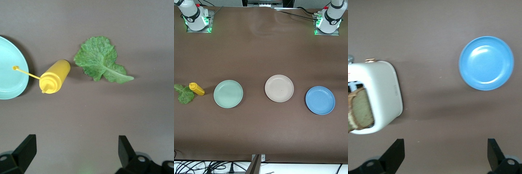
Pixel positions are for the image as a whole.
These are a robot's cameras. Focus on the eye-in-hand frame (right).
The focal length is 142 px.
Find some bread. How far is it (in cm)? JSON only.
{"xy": [356, 112], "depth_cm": 37.4}
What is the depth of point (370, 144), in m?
0.631
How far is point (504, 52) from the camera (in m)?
0.518
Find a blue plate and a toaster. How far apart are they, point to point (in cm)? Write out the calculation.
Blue plate: pixel (486, 63), depth ≈ 53.4 cm
Toaster: pixel (385, 90), depth ≈ 46.2 cm
Gap in the image plane ≈ 36.3 cm
Depth gap = 53.4 - 46.2 = 7.2 cm
Total distance = √(gap in the image plane² + depth gap²) = √(36.3² + 7.2²) = 37.0 cm
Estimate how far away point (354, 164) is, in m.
0.656
